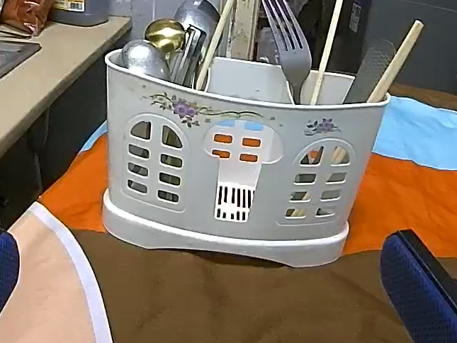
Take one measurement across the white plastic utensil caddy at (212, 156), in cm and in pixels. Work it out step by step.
Actual span ~ 17.1 cm
Edges: (108, 143), (362, 175)
Span in pixels = sqrt((362 - 108)**2 + (175 - 143)**2) = 256 px
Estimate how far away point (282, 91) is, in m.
0.31
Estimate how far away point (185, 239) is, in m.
0.29
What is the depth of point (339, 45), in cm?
143.2
